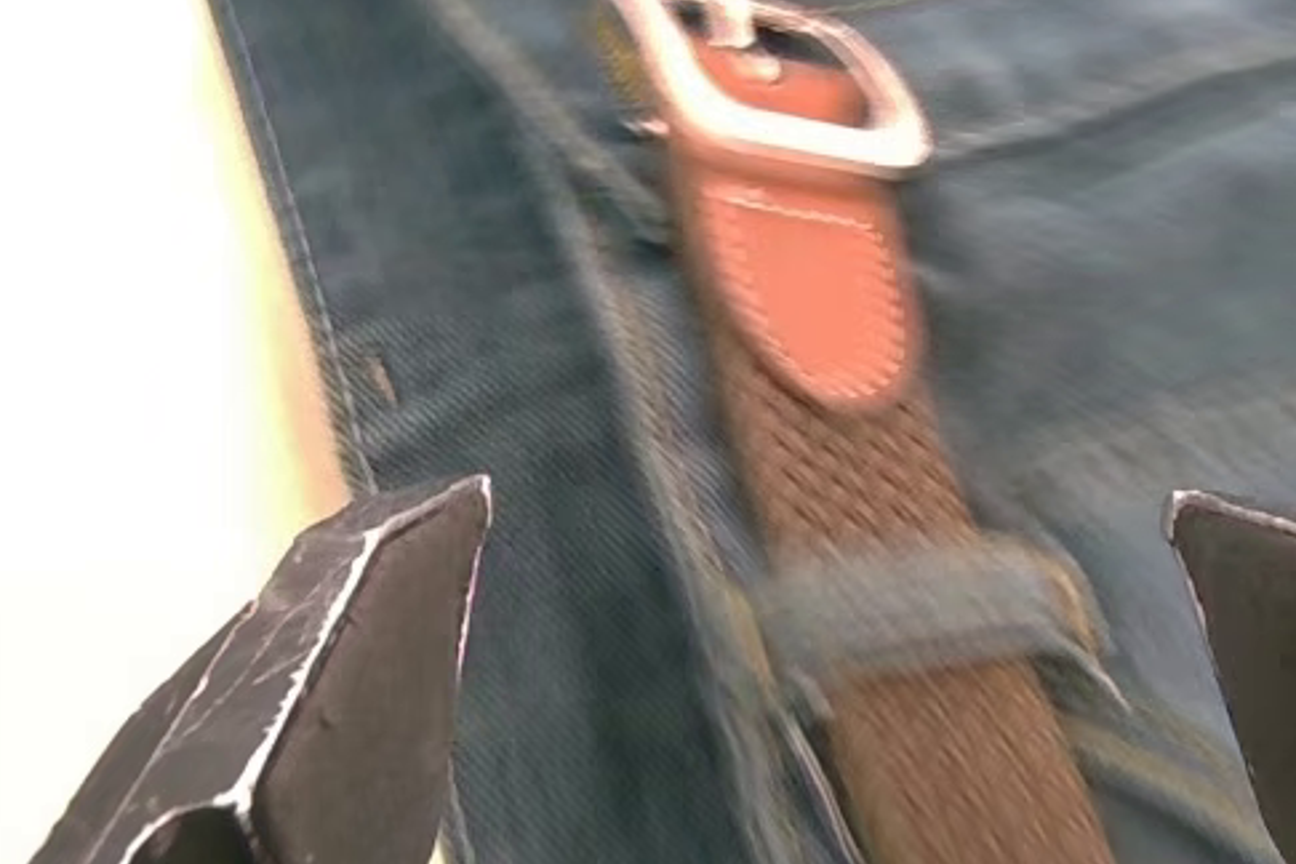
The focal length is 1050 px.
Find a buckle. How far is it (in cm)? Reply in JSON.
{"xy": [889, 145], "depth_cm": 17.1}
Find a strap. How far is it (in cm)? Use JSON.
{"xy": [972, 812], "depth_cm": 12.9}
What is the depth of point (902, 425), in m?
0.151
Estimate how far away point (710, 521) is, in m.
0.143
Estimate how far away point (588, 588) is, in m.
0.144
